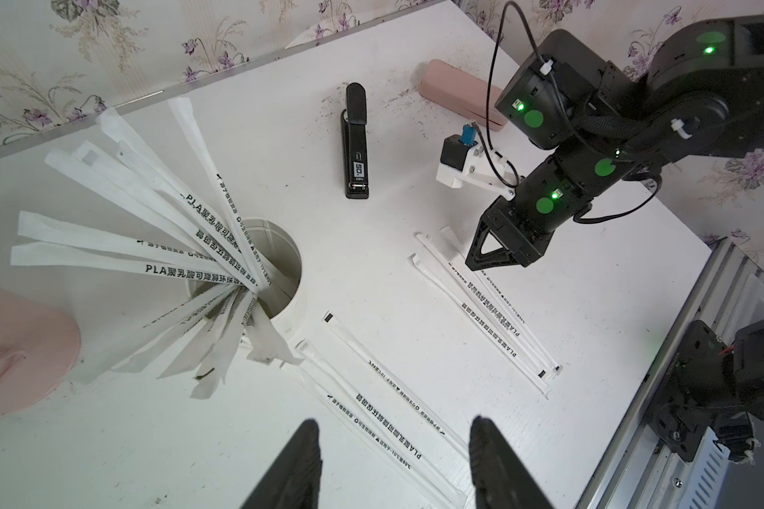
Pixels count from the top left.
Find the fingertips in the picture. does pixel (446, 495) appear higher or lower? lower
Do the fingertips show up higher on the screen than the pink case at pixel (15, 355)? no
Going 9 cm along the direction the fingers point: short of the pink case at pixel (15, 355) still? yes
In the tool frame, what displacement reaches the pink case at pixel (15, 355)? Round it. 0.30 m left / 0.10 m down / 0.13 m forward
